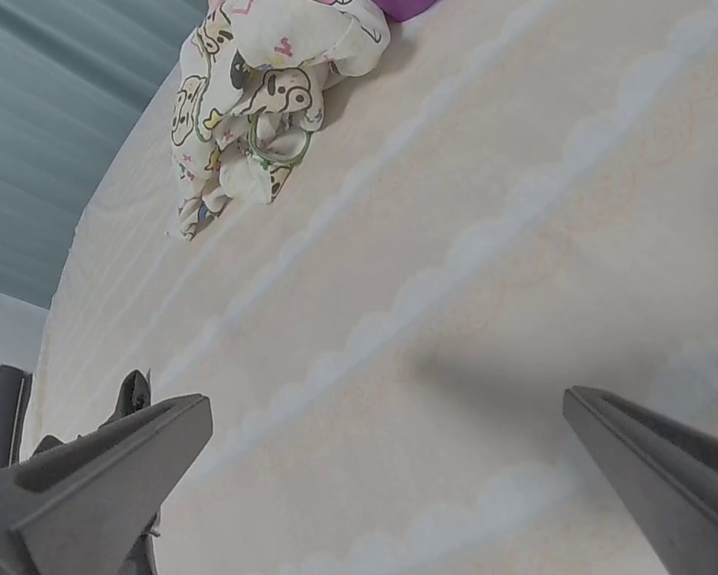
What's the distance from my viewpoint to point 104,96? A rough figure will do.

The camera is 1311 mm from point 104,96.

What's the distance to point 218,311 from the camera position? A rough figure will do.

Somewhere near 260 mm.

What's the depth of point 273,325 in this frame? A rough figure will do.

It's 210 mm away.

Point 371,224 or point 360,138: which one is nearer the camera?

Point 371,224, by the look of it.

please estimate depth for point 470,128
A rough figure will do.

Maybe 152 mm.

What distance separates point 30,251 from the camera? A rough figure will do.

Close to 1824 mm.

Give an estimate of the distance between point 371,224 and point 470,128. A rough figure will do.

It comes to 62 mm.

